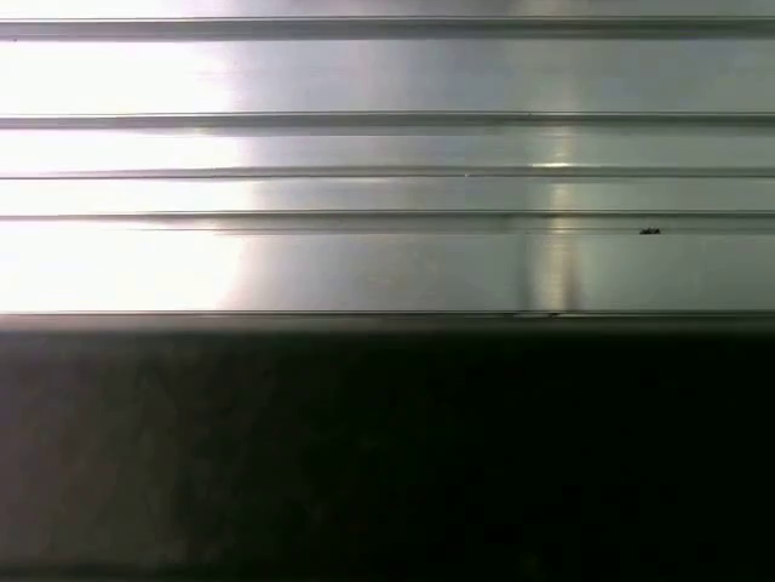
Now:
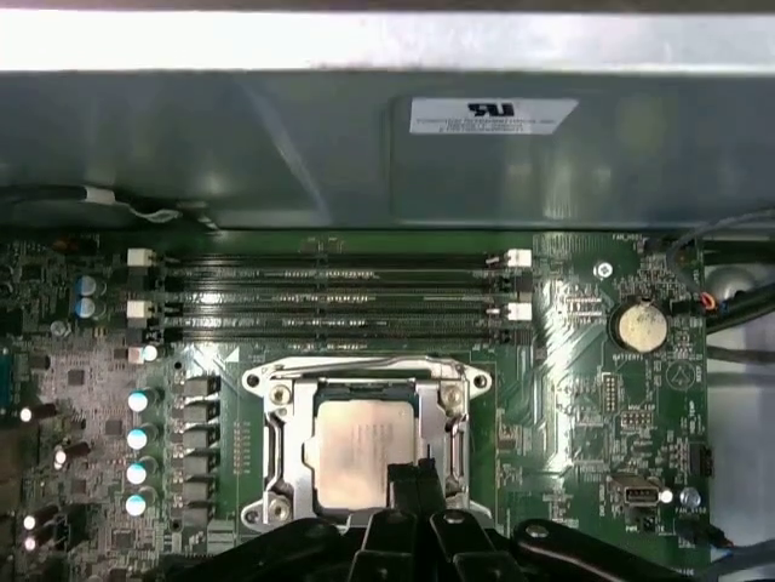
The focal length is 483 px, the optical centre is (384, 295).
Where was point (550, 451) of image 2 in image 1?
out of view
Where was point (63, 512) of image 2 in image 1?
out of view
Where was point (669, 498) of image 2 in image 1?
out of view
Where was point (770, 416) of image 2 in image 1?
out of view
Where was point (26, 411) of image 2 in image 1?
out of view
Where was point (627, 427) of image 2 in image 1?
out of view
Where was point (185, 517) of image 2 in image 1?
out of view
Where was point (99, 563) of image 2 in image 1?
out of view
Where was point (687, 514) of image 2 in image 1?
out of view
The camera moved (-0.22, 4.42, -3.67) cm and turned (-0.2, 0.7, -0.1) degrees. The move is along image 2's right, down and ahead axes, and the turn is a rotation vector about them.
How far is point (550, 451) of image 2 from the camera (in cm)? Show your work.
Match in image 1: out of view, so can't triangulate
Depth ~ 19.9 cm
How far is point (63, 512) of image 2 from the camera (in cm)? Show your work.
Match in image 1: out of view, so can't triangulate
Depth ~ 19.0 cm
